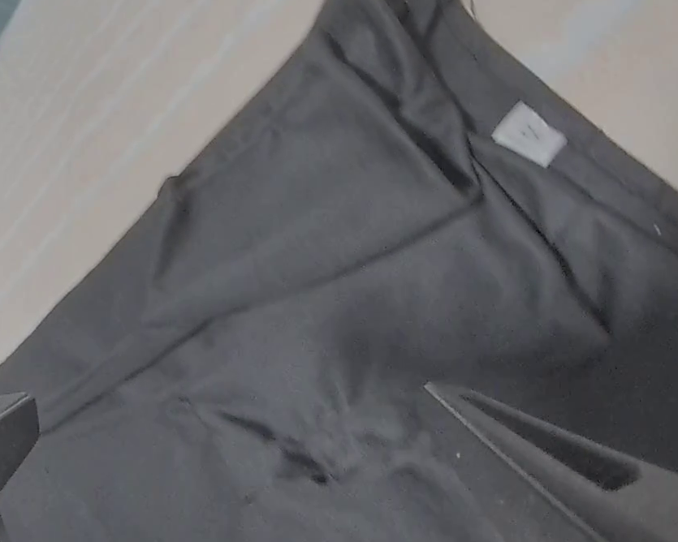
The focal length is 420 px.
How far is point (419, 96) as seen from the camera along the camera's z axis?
159 millimetres

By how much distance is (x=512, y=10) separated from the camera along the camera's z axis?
0.152m

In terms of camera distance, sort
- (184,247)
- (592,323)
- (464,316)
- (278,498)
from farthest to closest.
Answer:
(184,247) → (278,498) → (464,316) → (592,323)

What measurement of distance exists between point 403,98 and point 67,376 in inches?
11.48

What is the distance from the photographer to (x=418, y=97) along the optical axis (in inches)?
6.28

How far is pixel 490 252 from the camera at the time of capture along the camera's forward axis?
14.6 centimetres

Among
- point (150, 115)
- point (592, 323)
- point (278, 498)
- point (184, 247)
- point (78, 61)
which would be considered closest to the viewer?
point (592, 323)

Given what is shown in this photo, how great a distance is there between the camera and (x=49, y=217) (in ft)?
1.175

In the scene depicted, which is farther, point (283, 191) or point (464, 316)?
point (283, 191)

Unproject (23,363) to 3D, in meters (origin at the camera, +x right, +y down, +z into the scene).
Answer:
(-0.282, 0.099, 0.319)

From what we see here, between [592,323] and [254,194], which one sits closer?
[592,323]

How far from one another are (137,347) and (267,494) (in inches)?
4.43

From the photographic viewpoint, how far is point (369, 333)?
0.532ft

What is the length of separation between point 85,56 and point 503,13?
18.09 inches

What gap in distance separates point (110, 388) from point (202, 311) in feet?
0.350

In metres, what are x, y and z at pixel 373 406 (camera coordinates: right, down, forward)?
(0.013, 0.048, 0.153)

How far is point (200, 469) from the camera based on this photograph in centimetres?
20.5

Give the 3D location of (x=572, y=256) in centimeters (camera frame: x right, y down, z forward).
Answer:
(7.5, -0.2, 13.3)

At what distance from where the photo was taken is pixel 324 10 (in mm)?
180

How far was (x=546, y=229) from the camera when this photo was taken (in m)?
0.138

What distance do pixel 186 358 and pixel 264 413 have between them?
69mm

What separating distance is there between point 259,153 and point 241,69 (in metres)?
0.068

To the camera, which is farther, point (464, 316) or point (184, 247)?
point (184, 247)
